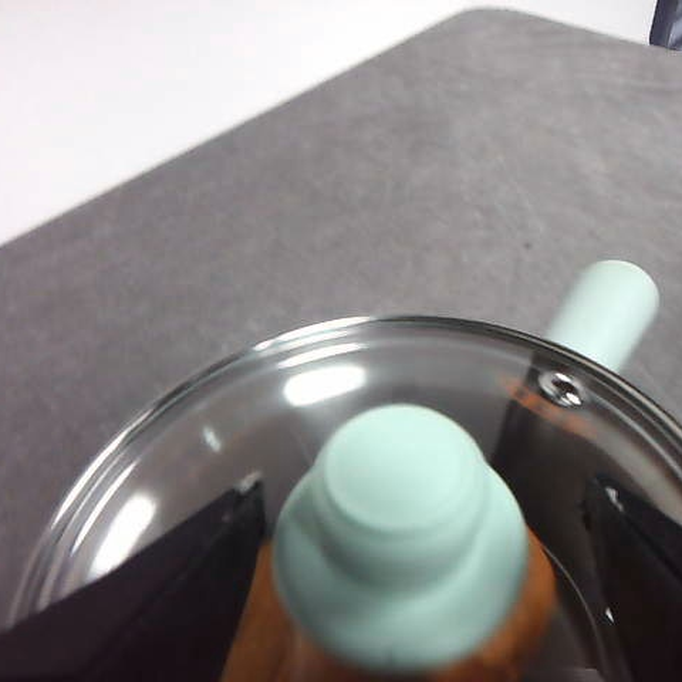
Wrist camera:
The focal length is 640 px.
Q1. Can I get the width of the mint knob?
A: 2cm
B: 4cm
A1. B

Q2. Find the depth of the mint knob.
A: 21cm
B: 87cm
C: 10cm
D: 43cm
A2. C

